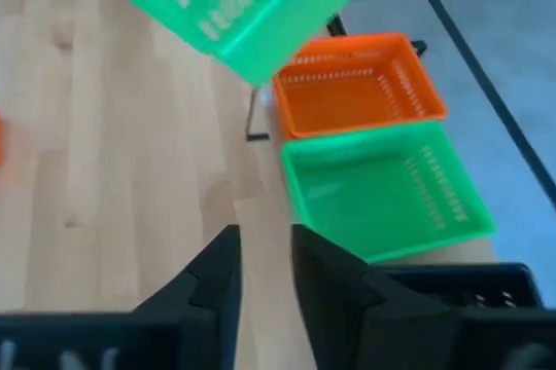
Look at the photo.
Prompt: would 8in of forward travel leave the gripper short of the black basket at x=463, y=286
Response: no

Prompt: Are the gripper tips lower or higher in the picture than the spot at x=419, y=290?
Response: higher

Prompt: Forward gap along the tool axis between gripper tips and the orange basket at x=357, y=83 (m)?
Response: ~0.304m

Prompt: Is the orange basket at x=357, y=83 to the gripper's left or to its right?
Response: right

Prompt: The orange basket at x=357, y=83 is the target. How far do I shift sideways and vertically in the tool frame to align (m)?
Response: 0.130m to the right / 0.029m up

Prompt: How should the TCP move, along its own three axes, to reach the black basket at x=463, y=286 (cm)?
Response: 17.7cm to the right / 11.8cm down / 13.0cm forward

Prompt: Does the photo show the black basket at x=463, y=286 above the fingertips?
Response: no

